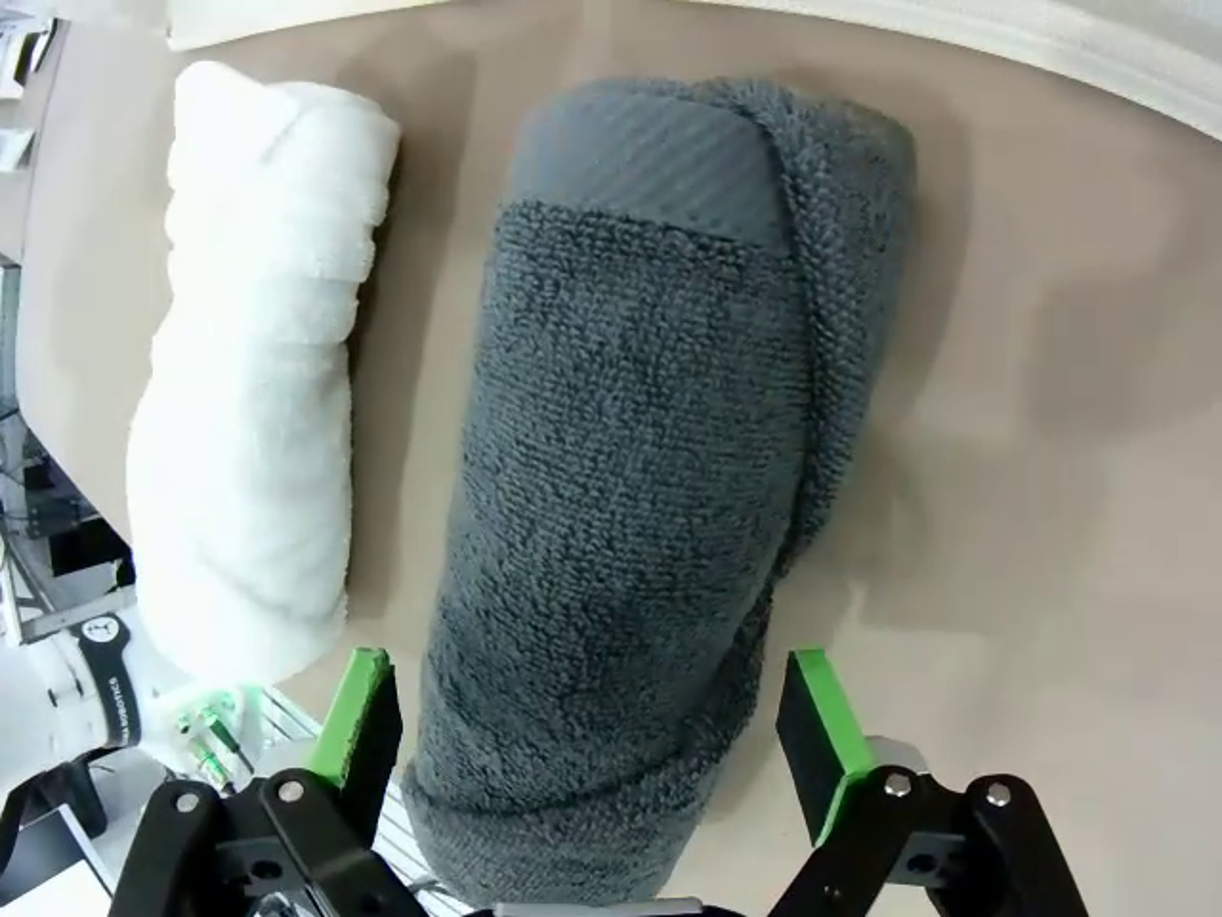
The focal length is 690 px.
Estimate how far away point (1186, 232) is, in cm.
11.7
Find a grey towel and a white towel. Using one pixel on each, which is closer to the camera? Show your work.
Grey towel: pixel (694, 262), depth: about 10.9 cm
White towel: pixel (239, 449), depth: about 19.2 cm
Compare the depths: 10.9 < 19.2
Answer: grey towel
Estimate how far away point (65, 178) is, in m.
0.39
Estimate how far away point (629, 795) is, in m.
0.14
